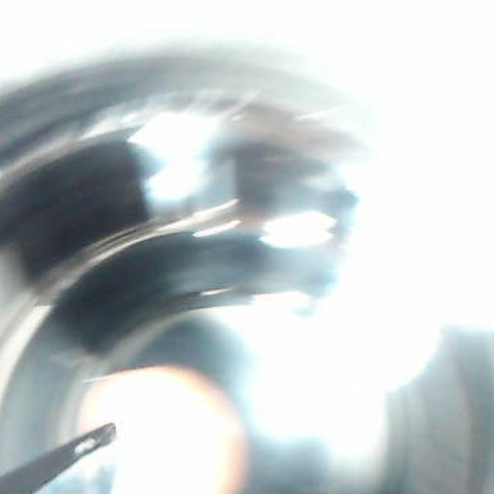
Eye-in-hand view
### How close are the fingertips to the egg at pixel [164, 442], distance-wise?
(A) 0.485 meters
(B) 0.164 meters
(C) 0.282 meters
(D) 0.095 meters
(B) 0.164 meters

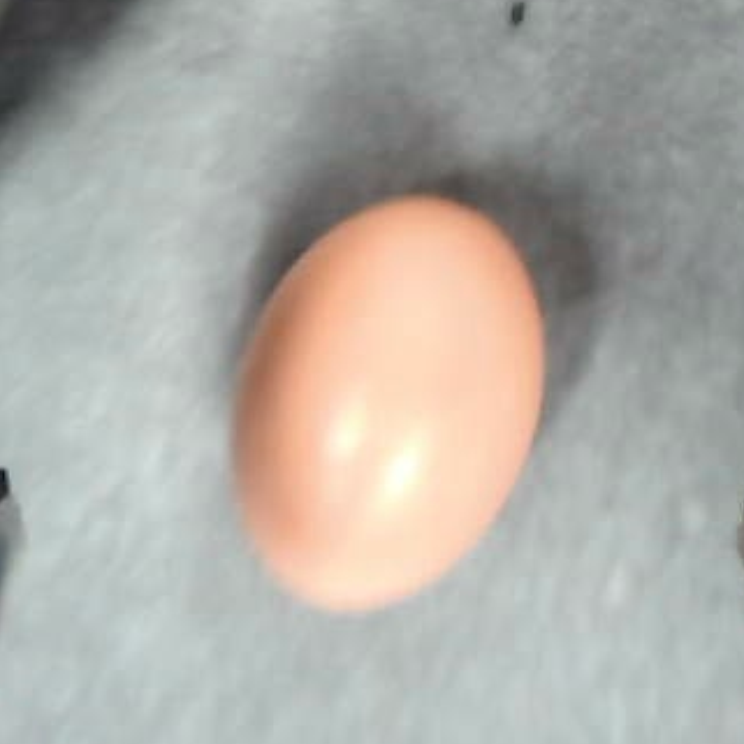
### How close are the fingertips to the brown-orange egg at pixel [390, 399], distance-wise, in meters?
0.013 meters.

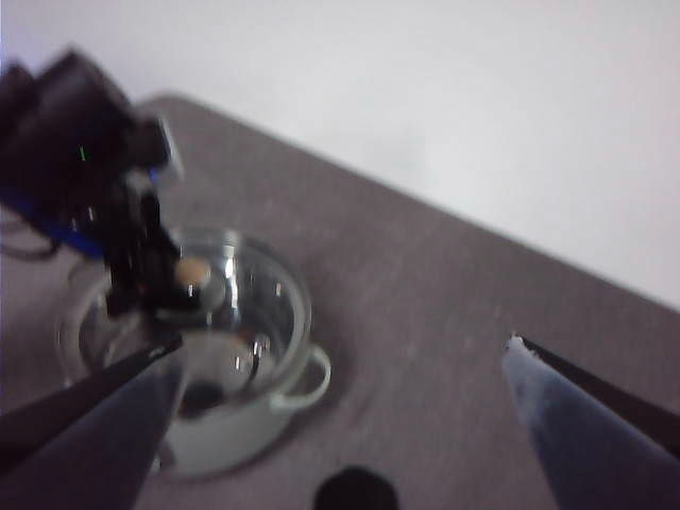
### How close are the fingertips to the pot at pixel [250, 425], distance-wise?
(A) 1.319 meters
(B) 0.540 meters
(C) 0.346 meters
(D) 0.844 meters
(C) 0.346 meters

